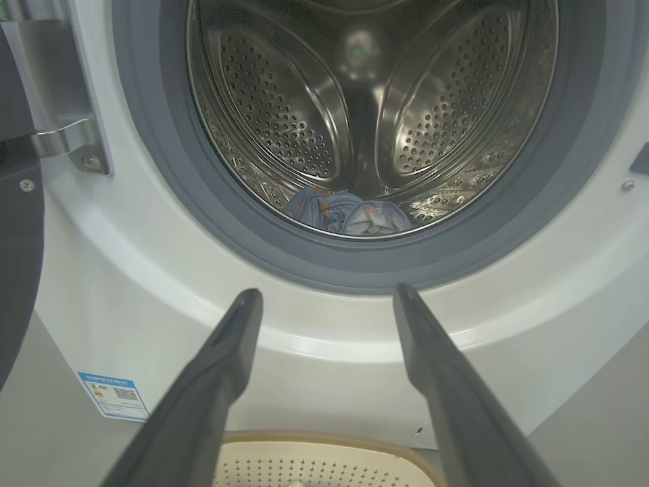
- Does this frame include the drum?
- Yes.
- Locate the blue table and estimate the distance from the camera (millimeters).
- Blue table not visible.
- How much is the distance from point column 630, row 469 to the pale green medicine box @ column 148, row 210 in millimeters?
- Not in this picture.
